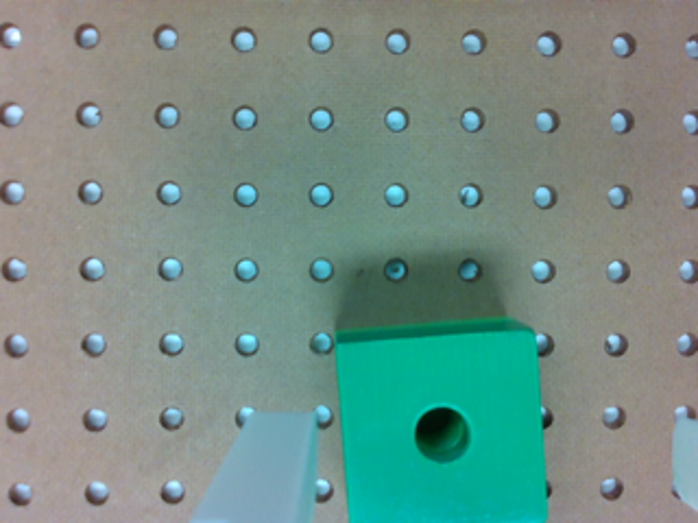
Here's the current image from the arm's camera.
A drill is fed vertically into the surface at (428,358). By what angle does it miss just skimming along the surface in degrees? 89°.
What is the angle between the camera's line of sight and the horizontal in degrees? 86°.
